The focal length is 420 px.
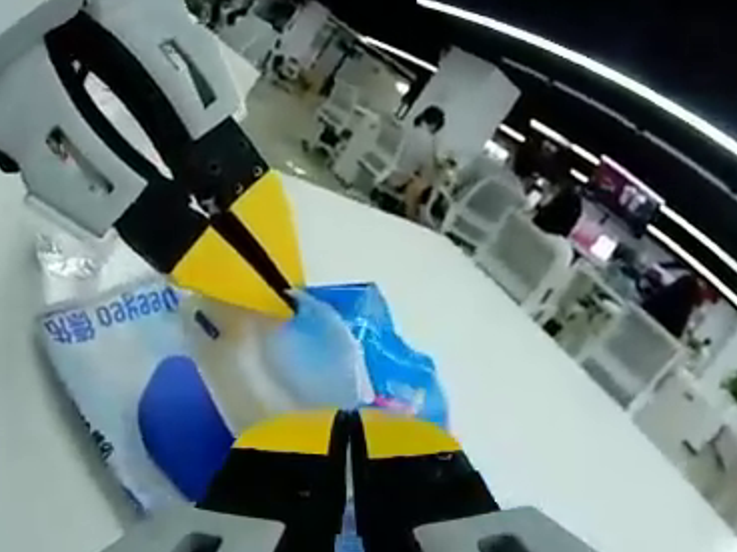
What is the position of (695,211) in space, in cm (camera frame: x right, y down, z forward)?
(399.6, -61.9, 402.0)

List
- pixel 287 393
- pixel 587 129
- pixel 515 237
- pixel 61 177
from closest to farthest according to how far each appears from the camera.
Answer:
pixel 61 177
pixel 287 393
pixel 515 237
pixel 587 129

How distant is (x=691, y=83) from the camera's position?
2.660m

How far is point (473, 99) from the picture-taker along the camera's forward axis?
4.557 meters

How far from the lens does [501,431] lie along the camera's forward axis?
0.405m

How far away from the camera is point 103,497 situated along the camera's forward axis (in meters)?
0.143

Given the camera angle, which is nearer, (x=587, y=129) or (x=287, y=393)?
(x=287, y=393)

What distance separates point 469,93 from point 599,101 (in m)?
1.595

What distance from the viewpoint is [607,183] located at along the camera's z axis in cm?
307.9

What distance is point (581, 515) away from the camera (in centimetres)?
34.3

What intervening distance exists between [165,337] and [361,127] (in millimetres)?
4065

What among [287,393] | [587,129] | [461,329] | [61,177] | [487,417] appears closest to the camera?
[61,177]

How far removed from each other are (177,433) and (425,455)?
140 millimetres

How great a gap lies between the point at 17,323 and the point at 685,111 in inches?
170.37

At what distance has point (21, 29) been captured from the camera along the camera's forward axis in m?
0.064

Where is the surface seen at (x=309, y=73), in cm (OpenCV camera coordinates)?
(-70.1, -244.4, 470.5)

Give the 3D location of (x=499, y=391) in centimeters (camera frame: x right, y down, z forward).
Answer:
(15.6, 14.0, 48.3)

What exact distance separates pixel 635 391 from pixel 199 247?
8.494 feet

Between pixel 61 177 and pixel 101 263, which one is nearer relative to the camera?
pixel 61 177

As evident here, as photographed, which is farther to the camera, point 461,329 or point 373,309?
point 461,329

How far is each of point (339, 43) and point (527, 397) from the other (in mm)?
5061

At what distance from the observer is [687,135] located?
3.569m

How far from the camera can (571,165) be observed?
131.17 inches
